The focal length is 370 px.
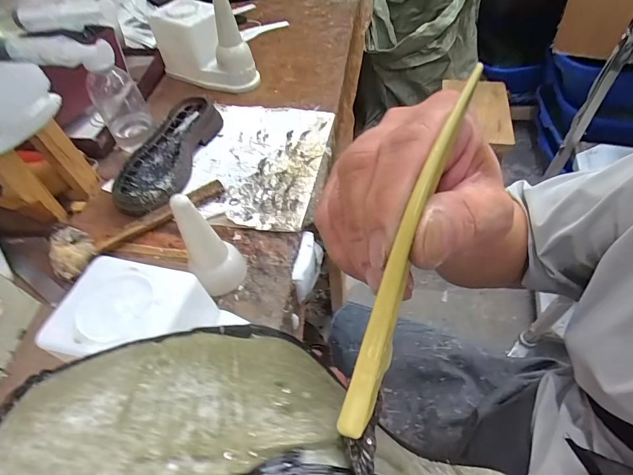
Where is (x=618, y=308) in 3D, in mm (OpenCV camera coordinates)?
(209, 49, 239)

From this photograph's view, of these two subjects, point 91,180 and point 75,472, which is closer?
point 75,472

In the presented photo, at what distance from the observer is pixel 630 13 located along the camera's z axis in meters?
0.94

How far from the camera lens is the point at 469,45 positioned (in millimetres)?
1299

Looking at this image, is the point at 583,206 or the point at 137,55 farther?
the point at 137,55

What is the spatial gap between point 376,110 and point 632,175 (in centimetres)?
130.8

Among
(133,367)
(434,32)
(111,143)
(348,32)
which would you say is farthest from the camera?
(434,32)

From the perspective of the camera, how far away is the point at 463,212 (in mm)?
122

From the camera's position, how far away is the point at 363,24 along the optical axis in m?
1.06

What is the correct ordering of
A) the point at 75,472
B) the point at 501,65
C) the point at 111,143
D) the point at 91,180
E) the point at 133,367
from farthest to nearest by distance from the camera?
the point at 501,65
the point at 111,143
the point at 91,180
the point at 133,367
the point at 75,472

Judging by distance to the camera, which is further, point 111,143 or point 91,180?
point 111,143

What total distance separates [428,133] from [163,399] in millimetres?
121

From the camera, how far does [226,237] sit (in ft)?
1.73

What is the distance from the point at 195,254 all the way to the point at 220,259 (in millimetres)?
31

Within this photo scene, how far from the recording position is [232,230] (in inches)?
20.79

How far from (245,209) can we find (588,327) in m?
0.43

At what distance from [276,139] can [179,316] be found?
1.292 feet

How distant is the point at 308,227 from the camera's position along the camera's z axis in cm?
52.6

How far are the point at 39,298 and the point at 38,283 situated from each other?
2.5 centimetres

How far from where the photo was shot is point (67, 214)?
572 millimetres

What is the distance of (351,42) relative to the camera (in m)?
0.87

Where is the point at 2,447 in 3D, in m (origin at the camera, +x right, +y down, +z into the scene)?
(-0.089, 0.060, 0.105)

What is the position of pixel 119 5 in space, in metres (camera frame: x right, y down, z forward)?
(-0.485, -0.571, 0.975)
